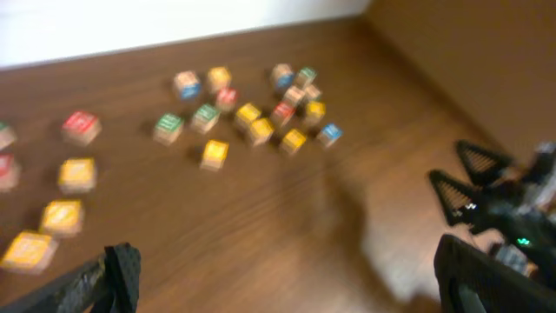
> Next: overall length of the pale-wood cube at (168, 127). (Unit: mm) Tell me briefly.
That's around 53mm.
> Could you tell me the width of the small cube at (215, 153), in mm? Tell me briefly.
Best guess: 34mm.
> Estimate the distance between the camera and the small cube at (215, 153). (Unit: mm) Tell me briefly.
Maybe 453mm.
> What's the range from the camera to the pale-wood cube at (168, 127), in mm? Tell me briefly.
I'd estimate 451mm.
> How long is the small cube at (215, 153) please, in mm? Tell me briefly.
around 49mm
